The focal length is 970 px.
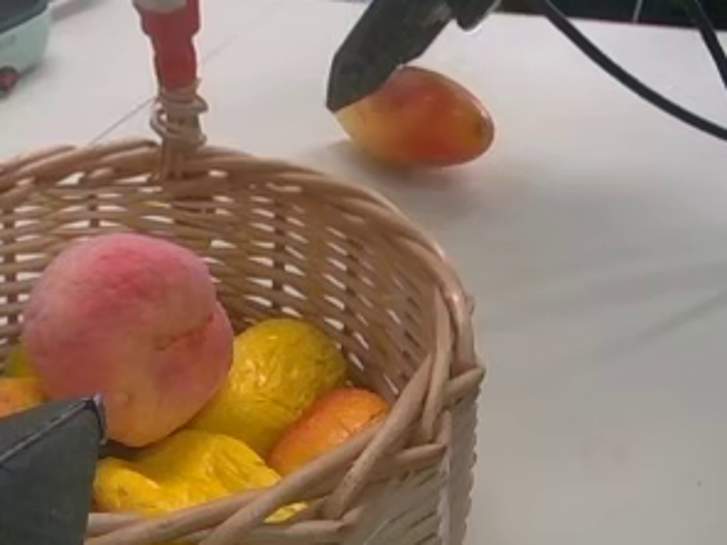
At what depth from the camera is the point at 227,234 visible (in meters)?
0.348

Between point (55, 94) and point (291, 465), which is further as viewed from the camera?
point (55, 94)

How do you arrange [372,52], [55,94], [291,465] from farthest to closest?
[55,94], [372,52], [291,465]

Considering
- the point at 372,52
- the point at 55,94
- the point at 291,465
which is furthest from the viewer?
the point at 55,94

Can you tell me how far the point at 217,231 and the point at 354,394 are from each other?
0.081 m

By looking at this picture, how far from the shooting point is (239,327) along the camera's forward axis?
14.13 inches

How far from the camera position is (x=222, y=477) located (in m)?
0.267

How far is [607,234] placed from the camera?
491mm

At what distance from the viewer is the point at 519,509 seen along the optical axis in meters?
0.326

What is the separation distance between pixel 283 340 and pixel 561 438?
0.371ft

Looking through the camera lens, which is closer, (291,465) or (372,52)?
(291,465)

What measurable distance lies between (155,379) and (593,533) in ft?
0.502

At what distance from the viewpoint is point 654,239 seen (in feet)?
1.603

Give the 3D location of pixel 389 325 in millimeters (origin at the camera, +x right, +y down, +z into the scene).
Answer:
(8, 18, 323)

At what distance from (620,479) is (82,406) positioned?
0.278 m

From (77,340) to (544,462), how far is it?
172 millimetres

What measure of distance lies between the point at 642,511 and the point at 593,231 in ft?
0.645

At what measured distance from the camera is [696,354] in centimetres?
40.5

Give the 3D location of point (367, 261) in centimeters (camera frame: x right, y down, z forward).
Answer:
(0.1, -0.3, 32.9)

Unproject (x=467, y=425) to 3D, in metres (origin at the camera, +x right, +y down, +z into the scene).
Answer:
(0.026, 0.039, 0.243)

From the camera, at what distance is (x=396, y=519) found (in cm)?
20.8

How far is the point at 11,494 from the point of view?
7.5 cm

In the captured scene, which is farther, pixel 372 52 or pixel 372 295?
pixel 372 52
